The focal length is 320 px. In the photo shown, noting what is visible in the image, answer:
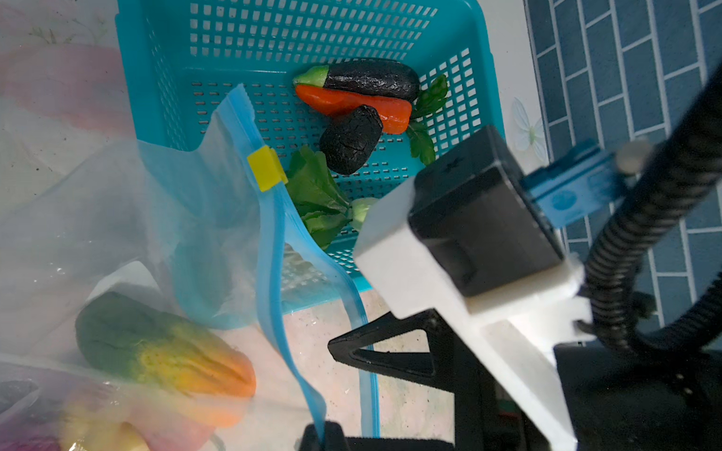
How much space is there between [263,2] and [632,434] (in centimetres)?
33.9

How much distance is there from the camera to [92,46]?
0.269 meters

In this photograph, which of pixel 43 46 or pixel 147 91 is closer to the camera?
pixel 147 91

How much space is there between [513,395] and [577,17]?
738mm

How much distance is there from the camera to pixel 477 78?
38.2 centimetres

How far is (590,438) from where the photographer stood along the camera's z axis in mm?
103

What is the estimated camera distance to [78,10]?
0.268m

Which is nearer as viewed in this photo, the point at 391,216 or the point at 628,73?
the point at 391,216

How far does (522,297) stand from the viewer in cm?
8.0

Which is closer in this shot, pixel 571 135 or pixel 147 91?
pixel 147 91

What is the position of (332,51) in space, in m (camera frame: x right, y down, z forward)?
(-0.035, -0.174, 0.357)

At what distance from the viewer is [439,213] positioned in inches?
3.06

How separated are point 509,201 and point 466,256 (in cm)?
1.5

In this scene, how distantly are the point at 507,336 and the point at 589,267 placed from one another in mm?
26

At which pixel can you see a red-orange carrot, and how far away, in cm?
(351, 102), 35.3 cm

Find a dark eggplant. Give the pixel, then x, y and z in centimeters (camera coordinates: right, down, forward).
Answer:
(369,80), at (0.6, -14.9, 37.1)

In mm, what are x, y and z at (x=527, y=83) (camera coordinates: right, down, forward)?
(283, -227, 616)

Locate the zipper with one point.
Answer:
(270, 248)

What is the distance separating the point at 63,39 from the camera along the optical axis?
0.849ft

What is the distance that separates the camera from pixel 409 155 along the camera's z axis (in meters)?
0.433
